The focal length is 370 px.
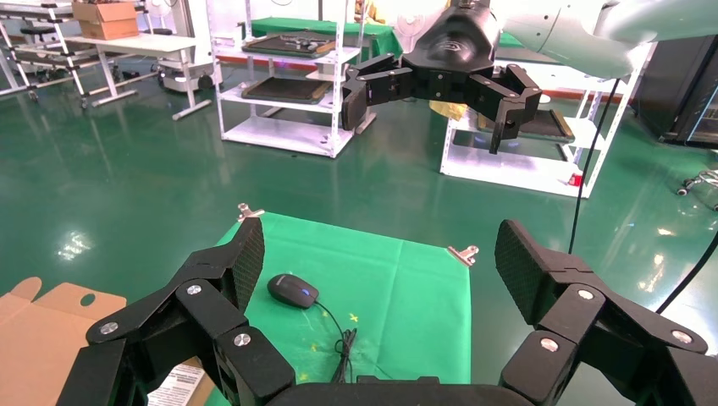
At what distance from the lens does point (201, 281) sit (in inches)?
4.26

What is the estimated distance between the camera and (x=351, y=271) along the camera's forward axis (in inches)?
31.92

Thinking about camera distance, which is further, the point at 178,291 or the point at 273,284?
the point at 273,284

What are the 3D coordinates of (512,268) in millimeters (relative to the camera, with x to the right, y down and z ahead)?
(59, 24, 143)

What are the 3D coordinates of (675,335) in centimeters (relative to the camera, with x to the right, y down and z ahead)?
(7.9, 3.2, 9.2)

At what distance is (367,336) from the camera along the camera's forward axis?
2.210ft

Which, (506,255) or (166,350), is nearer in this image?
(166,350)

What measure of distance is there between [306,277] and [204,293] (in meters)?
0.70

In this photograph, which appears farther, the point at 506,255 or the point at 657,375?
the point at 506,255

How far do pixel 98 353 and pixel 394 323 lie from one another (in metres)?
0.66

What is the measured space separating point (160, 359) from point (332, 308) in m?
0.64

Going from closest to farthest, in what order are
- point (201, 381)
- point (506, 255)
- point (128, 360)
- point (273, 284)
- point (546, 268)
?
point (128, 360) → point (546, 268) → point (506, 255) → point (201, 381) → point (273, 284)

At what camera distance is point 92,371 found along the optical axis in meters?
0.08

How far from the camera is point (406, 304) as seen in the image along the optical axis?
2.432 feet

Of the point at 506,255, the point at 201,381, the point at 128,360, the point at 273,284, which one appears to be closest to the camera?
the point at 128,360

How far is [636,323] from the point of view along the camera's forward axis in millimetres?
96

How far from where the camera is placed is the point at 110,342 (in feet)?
0.28

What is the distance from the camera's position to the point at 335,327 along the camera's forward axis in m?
0.68

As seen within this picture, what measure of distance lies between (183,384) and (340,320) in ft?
0.91

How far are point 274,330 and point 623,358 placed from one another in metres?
0.64

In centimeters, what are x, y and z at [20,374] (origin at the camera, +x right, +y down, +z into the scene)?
(-50.4, 24.8, 54.4)

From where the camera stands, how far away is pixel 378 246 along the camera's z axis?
2.911 feet

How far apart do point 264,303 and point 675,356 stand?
703mm
